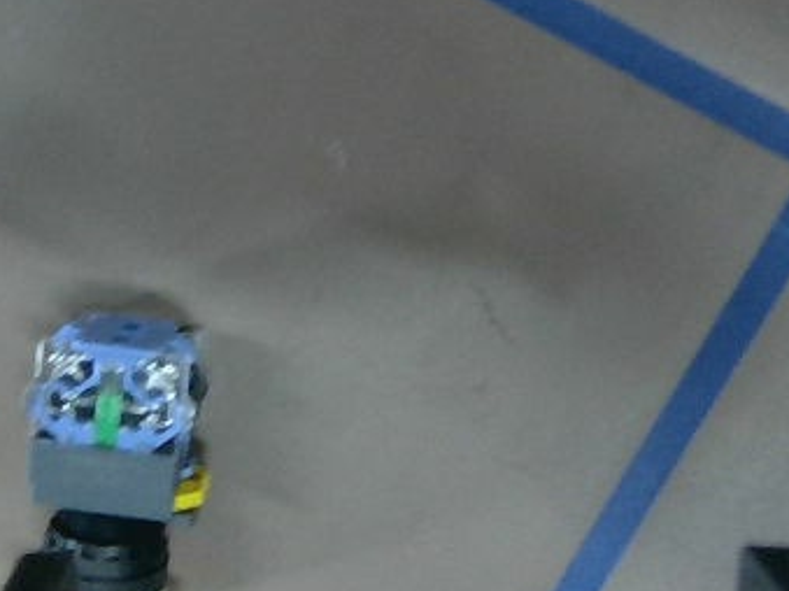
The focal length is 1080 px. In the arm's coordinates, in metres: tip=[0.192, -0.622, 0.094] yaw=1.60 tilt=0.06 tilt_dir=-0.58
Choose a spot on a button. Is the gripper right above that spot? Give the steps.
Button: at (119, 452)
Spot straight below the gripper: (396, 359)
Gap right in the image ≈ -0.059 m
Gap up in the image ≈ -0.010 m
Image right, in the arm's axes = (cos(yaw), sin(yaw)) = (cos(1.60), sin(1.60)) = (-0.029, 1.000)
Image up, in the arm's axes = (-sin(yaw), cos(yaw)) = (-1.000, -0.029)
Move = gap right · image right + gap up · image up = -0.059 · (-0.029, 1.000) + (-0.010) · (-1.000, -0.029) = (0.012, -0.059) m
New position = tip + move = (0.192, -0.622) + (0.012, -0.059) = (0.204, -0.681) m
Length of the move = √(0.012² + (-0.059)²) = 0.060 m
Lined up (within 0.02 m)? 0.060 ≥ 0.02, so no
